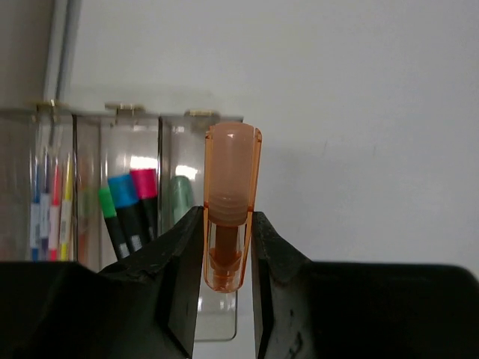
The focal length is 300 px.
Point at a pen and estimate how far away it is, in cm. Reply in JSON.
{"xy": [233, 142], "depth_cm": 12.8}
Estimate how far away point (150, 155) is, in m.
0.34
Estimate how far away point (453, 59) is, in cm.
37.1
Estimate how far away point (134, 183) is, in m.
0.32
